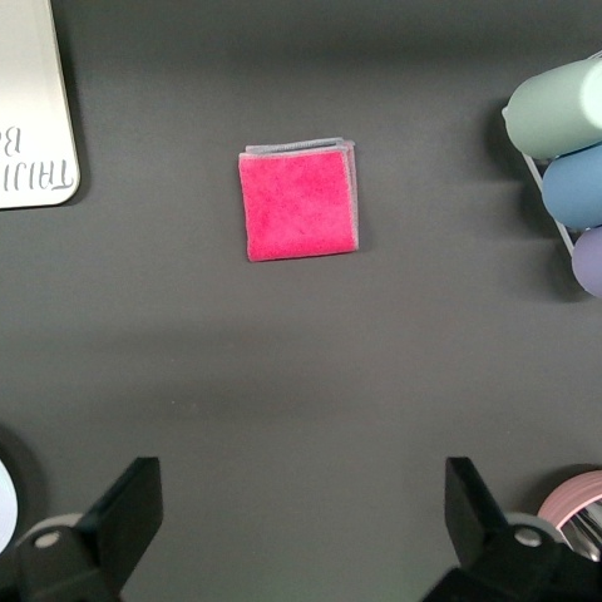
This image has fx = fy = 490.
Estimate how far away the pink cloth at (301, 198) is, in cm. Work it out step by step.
Physical size ≈ 12.0 cm
Endpoints: (244, 204), (356, 194)
Apparent size = √((356 − 244)² + (204 − 194)²) = 112 px
Depth = focal length × physical size ÷ apparent size = 490 × 12.0 ÷ 112 = 52.5 cm
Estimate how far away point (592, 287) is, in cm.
46.2
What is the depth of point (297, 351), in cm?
57.2
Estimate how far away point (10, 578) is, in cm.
10.1
